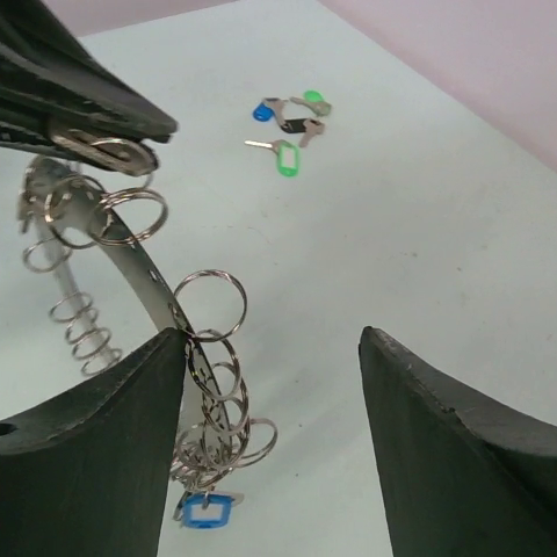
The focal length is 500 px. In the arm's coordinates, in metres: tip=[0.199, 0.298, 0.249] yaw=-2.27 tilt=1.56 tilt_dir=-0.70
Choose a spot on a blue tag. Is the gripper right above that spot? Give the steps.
Blue tag: pixel (214, 507)
Spot straight below the gripper: (225, 522)
Error right in the picture ≈ -0.008 m
Error up in the picture ≈ 0.008 m
Picture right, in the arm's axes = (cos(yaw), sin(yaw)) = (cos(-2.27), sin(-2.27)) = (-0.644, -0.765)
Picture up, in the arm's axes = (-sin(yaw), cos(yaw)) = (0.765, -0.644)
Move = error right · picture right + error up · picture up = -0.008 · (-0.644, -0.765) + 0.008 · (0.765, -0.644) = (0.011, 0.001) m
Target = tip + move = (0.199, 0.298) + (0.011, 0.001) = (0.210, 0.299) m
Length of the move = √(0.011² + 0.001²) = 0.011 m
Lined up (within 0.02 m)? 0.011 < 0.02, so yes
